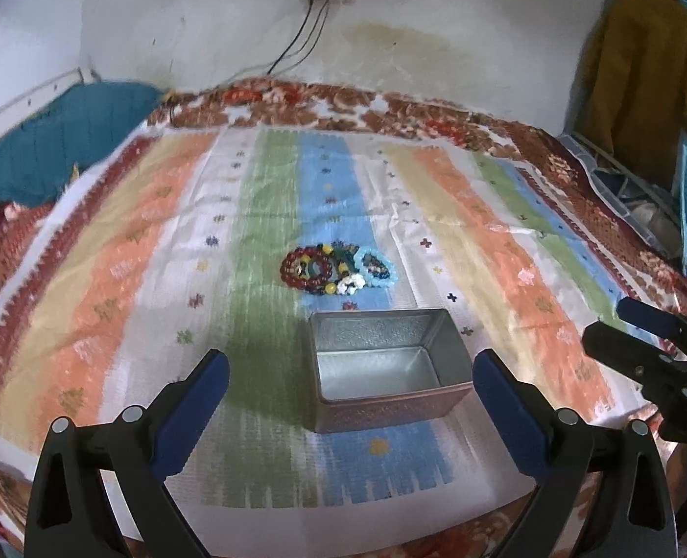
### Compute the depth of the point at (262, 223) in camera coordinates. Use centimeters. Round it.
46 cm

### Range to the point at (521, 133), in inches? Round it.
38 in

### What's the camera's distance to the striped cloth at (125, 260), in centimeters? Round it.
35 cm

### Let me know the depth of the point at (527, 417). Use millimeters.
67 mm

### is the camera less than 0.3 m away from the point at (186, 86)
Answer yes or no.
no

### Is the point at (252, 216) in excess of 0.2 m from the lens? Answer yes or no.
yes

